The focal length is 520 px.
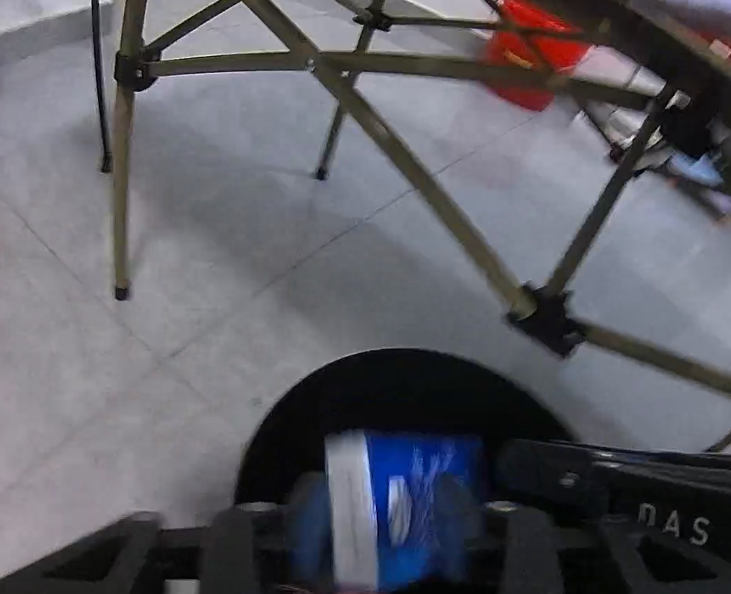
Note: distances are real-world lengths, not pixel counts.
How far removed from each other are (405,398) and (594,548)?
0.828 feet

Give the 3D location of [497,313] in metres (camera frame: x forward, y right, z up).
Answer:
(0.792, 0.204, -0.023)

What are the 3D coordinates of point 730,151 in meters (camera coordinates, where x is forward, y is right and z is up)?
(0.190, 0.164, 0.072)

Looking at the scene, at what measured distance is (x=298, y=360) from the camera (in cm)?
62.7

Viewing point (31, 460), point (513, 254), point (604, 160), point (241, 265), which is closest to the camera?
point (31, 460)

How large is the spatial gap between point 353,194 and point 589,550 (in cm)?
85.0

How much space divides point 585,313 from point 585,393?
0.19m

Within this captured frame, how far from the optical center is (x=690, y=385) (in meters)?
0.83

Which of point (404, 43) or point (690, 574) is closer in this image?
point (690, 574)

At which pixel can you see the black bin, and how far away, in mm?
(414, 377), 324 mm

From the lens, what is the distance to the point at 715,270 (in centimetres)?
121.7

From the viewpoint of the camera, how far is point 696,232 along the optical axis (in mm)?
1343

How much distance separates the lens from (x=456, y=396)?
1.093 ft

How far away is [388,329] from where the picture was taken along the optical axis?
27.59 inches

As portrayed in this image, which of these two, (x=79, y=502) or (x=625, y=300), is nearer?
(x=79, y=502)

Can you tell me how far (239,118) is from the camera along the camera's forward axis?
981 millimetres

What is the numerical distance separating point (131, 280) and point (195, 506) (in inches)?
12.45

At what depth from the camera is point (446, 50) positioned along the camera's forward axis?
1.70 m
